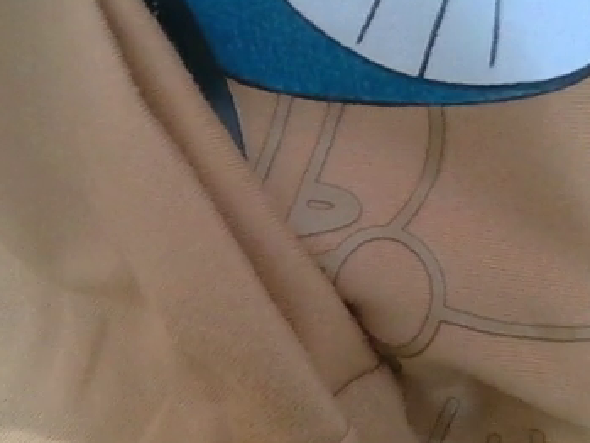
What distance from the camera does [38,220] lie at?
0.10m

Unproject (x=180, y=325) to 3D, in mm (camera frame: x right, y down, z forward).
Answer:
(-16, 14, 91)

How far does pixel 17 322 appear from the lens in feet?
0.33

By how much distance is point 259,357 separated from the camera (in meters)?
0.09

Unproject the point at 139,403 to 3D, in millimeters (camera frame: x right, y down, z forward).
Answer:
(-23, 27, 99)

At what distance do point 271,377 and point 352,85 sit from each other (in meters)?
0.04

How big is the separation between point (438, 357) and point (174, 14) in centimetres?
5.6

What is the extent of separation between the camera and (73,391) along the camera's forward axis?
0.10 m

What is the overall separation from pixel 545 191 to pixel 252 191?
3.7 centimetres

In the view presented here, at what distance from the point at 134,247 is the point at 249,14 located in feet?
0.11

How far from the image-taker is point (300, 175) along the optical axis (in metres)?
0.09

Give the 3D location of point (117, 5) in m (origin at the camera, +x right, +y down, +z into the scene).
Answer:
(-0.021, -0.026, 0.082)

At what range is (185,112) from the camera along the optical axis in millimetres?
85

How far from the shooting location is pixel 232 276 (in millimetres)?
87

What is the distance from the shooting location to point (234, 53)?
8.4 centimetres

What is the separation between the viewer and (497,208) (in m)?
0.09

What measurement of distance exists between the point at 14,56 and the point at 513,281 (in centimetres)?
7.1
